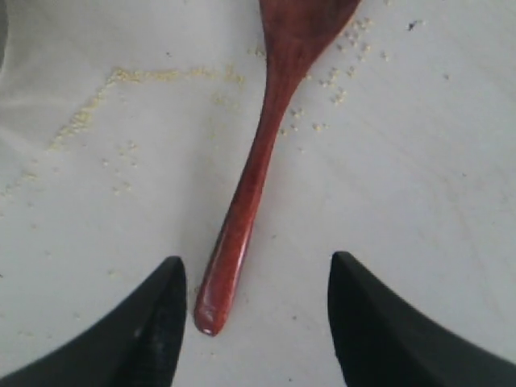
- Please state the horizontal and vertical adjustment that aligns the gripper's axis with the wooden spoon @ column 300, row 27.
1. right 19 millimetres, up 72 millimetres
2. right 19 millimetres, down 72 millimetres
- 1
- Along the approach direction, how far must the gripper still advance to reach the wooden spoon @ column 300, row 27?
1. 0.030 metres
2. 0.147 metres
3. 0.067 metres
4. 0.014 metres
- 3
